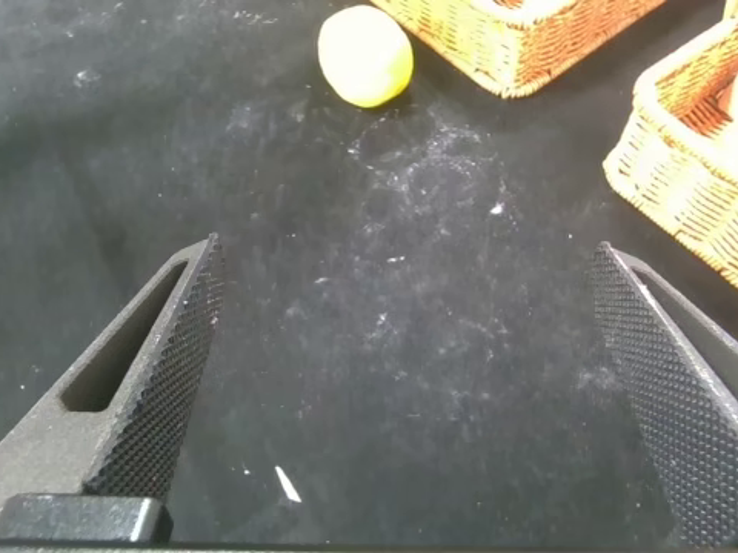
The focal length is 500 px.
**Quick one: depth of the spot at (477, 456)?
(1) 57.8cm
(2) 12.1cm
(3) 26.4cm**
3

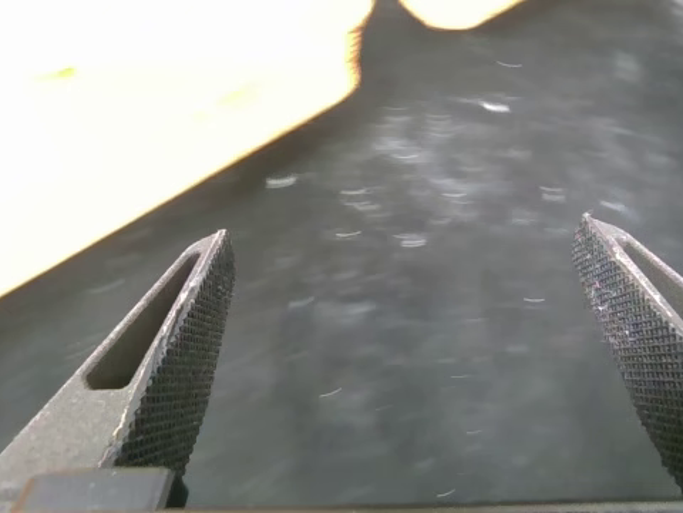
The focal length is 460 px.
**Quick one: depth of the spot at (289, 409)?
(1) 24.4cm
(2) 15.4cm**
1

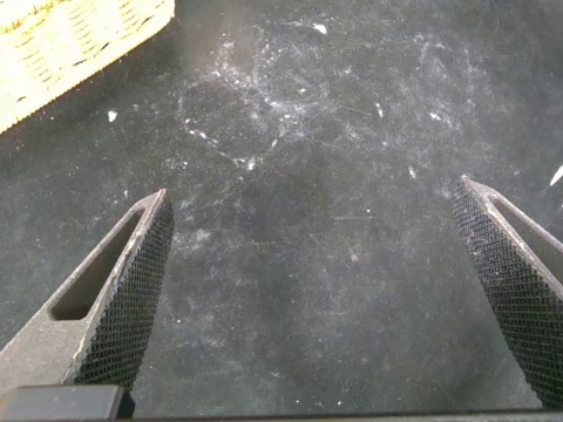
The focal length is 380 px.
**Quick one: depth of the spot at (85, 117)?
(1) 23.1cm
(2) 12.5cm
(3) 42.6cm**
1

